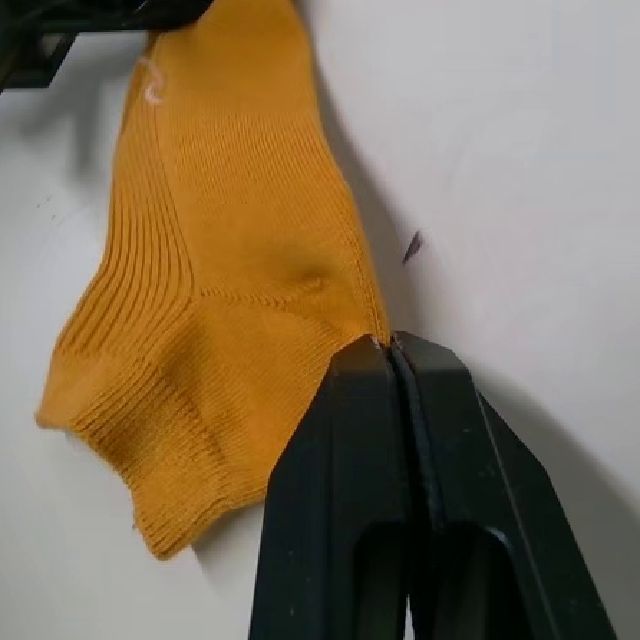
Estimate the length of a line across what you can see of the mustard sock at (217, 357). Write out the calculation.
True span: about 13.1 cm
Edges: (160, 557), (307, 45)
Span in pixels = sqrt((307 - 160)^2 + (557 - 45)^2) = 533 px
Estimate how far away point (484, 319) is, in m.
0.105
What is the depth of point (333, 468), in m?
0.064
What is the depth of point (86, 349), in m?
0.135
